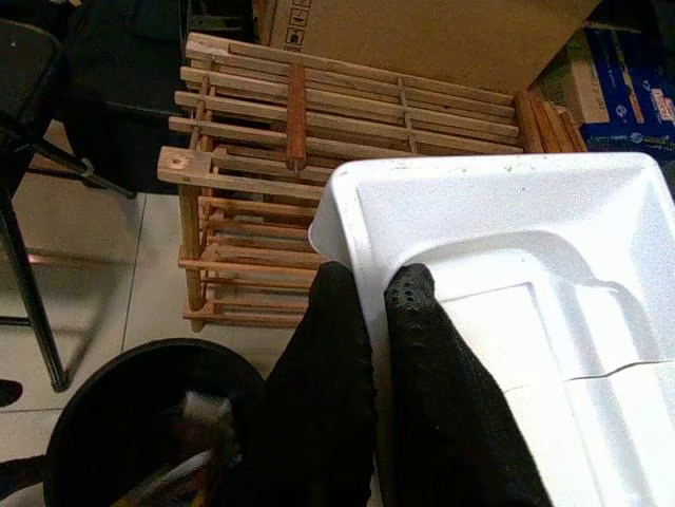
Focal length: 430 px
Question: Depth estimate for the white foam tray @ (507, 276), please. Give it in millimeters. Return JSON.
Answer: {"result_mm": 123}

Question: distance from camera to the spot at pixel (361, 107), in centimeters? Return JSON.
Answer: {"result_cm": 55.8}

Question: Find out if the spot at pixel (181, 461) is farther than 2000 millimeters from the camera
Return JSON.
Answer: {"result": false}

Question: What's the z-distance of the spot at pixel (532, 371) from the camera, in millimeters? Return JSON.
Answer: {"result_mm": 119}

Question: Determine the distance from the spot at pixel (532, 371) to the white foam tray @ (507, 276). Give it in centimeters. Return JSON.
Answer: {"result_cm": 2.7}

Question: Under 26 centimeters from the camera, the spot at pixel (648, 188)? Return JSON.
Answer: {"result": true}

